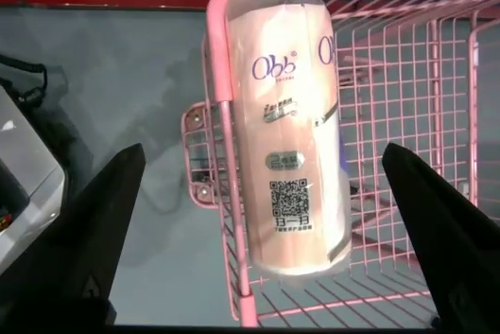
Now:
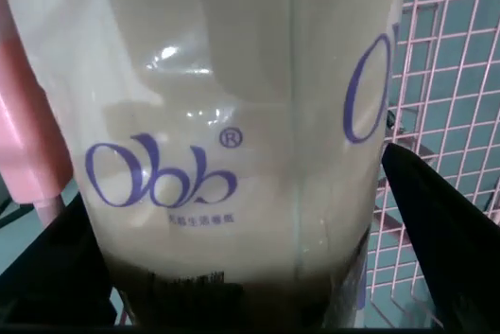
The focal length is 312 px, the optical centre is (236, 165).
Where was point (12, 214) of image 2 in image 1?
hidden
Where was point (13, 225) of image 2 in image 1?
hidden
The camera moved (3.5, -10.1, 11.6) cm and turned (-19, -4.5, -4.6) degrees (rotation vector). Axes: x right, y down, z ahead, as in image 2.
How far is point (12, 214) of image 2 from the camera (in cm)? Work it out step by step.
Same point in image 1: hidden, so can't triangulate
Depth by eye ≈ 68.8 cm
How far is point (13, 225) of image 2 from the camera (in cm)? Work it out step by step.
Same point in image 1: hidden, so can't triangulate
Depth by eye ≈ 70.2 cm
